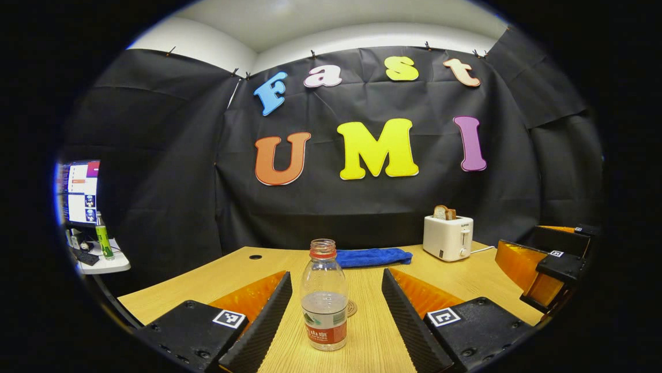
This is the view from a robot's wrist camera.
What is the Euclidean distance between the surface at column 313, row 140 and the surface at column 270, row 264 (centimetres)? The distance is about 58.1 cm.
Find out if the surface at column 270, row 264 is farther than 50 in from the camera no
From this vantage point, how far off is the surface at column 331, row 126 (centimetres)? 76.4 cm.
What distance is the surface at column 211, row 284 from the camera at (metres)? Somewhere near 0.339 m.
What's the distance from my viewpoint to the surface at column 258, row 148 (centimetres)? I'd say 82.9 cm.
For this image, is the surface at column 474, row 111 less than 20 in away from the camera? no
